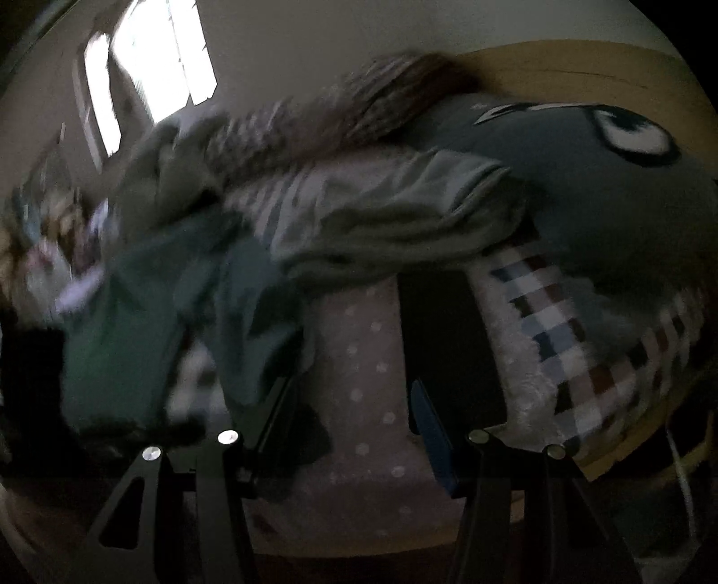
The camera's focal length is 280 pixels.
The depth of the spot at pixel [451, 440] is 7.5 cm.
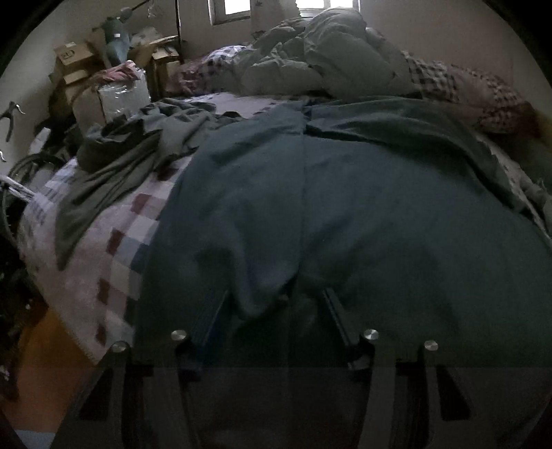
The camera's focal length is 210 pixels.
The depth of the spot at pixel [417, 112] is 20.5 cm.
